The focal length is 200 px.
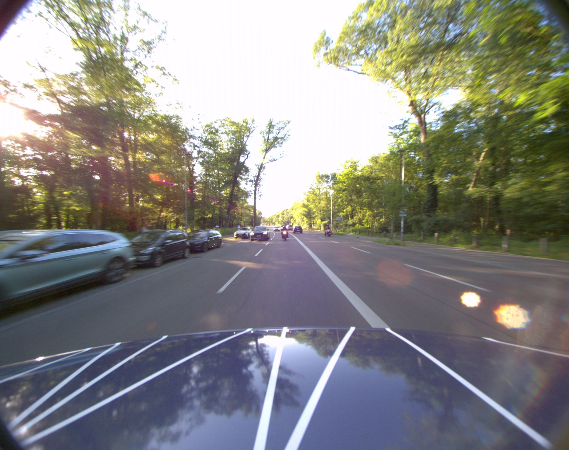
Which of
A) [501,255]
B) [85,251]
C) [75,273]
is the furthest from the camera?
[501,255]

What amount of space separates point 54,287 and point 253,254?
8.17m

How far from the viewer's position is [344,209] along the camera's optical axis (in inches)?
1996

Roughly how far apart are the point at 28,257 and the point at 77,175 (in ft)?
27.3

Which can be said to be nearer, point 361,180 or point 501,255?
point 501,255

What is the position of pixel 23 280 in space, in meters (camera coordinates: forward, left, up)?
(3.83, 5.03, -1.02)

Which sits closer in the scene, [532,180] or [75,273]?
[75,273]

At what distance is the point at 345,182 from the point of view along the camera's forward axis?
170 ft

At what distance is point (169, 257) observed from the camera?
9.05 meters

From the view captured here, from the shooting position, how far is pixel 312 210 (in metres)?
60.1

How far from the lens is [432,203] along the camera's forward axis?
68.8 feet

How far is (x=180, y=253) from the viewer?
32.4 ft

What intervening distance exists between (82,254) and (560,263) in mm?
17073

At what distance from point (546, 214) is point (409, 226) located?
11.6 metres

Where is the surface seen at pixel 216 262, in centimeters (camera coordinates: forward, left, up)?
(979, 341, -173)

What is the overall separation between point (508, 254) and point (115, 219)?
32368 millimetres

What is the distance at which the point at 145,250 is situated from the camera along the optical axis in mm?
7975

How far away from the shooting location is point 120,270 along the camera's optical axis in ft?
20.2

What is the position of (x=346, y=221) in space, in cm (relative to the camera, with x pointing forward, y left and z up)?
(4605, -1413, 131)

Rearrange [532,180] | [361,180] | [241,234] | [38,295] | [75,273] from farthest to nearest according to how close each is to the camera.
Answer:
[361,180] > [241,234] > [532,180] > [75,273] > [38,295]

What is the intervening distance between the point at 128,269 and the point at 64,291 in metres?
1.92

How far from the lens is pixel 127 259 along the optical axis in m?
6.42

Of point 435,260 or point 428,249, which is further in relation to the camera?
point 428,249
